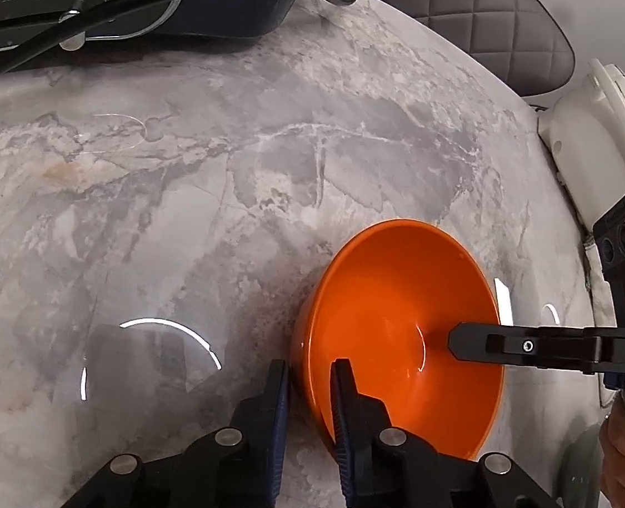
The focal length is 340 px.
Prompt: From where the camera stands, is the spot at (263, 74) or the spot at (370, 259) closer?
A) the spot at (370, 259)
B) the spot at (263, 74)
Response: A) the spot at (370, 259)

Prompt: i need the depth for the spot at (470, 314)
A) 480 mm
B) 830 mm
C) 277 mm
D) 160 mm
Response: D) 160 mm

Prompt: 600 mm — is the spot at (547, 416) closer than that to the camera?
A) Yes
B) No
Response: A) Yes

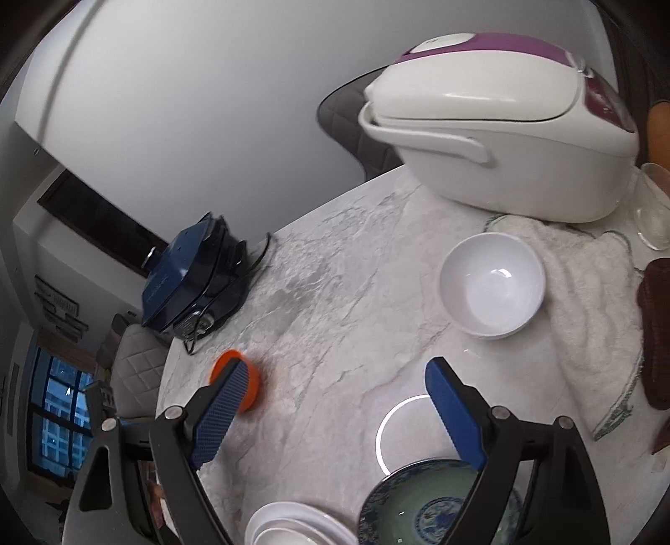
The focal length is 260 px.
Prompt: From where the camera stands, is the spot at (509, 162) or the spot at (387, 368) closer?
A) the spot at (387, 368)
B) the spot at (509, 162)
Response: B) the spot at (509, 162)

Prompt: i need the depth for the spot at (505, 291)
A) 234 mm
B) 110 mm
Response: A) 234 mm

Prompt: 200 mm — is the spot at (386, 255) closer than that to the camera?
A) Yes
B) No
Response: B) No

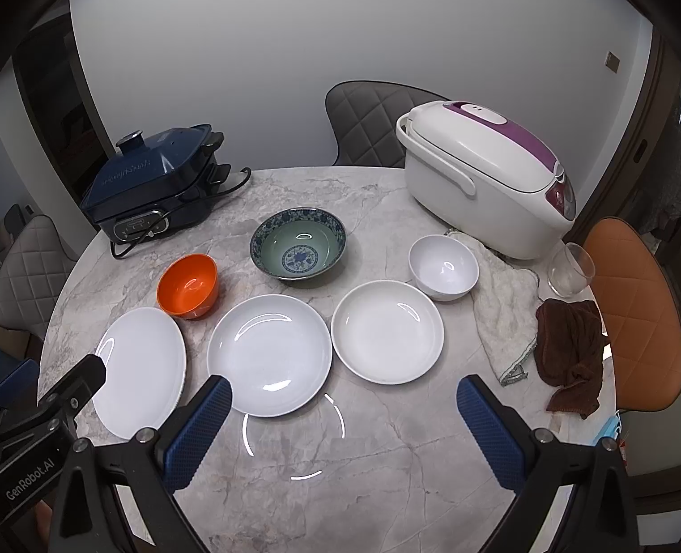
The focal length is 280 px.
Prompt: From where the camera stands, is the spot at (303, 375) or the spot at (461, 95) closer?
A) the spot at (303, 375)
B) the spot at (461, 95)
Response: A) the spot at (303, 375)

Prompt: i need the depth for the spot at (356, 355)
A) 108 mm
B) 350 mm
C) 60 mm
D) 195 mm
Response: B) 350 mm

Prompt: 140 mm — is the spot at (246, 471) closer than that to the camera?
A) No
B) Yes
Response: A) No

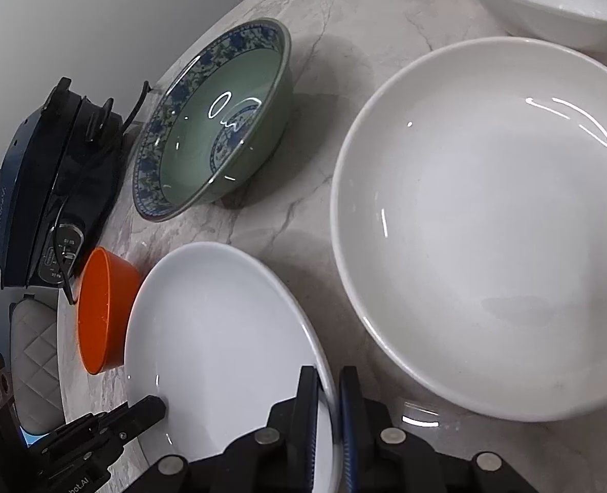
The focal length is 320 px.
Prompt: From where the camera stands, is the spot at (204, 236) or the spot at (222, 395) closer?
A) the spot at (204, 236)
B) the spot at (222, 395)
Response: B) the spot at (222, 395)

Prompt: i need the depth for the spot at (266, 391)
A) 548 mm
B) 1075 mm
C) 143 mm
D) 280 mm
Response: C) 143 mm

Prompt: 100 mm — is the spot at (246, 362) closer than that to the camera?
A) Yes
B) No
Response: B) No

